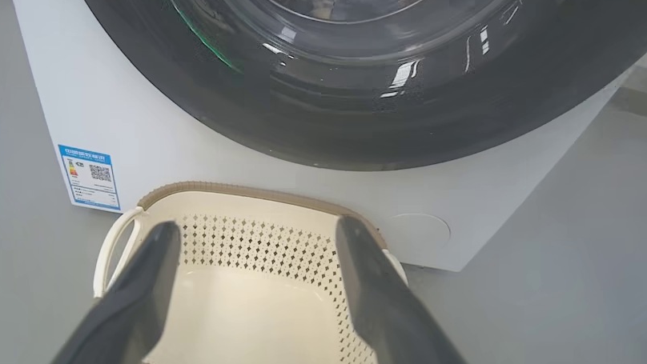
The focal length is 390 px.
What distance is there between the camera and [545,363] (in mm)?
535

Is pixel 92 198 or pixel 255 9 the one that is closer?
pixel 255 9

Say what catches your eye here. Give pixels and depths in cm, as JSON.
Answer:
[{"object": "washing machine", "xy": [94, 114], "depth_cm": 39.3}]

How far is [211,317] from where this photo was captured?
0.47m

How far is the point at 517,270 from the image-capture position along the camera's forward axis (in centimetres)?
64.2

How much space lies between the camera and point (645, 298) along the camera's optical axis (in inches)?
26.35

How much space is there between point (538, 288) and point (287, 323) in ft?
1.27

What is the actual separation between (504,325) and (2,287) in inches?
25.07

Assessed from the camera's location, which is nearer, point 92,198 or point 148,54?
point 148,54

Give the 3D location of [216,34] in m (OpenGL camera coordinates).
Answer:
(-0.090, 0.125, -0.315)

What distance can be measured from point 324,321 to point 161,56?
364mm

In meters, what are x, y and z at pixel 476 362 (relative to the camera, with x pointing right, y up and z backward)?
(0.183, -0.217, -0.507)

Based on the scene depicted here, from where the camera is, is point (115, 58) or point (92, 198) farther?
point (92, 198)

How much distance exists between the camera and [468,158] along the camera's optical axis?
17.04 inches

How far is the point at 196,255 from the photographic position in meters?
0.49

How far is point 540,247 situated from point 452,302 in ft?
0.76

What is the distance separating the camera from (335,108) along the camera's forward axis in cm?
34.9

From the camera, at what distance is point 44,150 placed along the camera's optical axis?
55.4 cm
